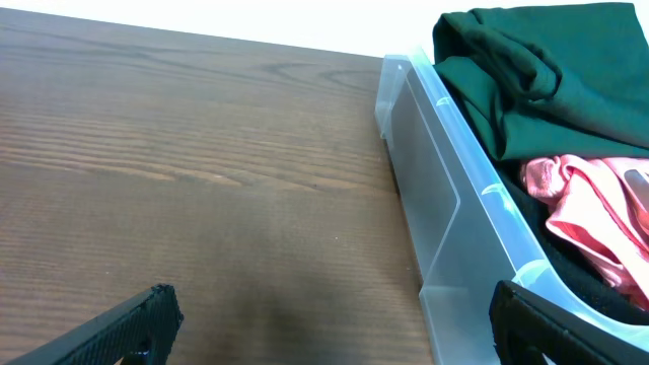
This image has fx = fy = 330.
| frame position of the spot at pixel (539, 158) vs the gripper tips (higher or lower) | higher |
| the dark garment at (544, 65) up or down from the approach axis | up |
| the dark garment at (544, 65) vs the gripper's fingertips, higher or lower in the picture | higher |
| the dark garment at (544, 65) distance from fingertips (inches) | 8.1 |
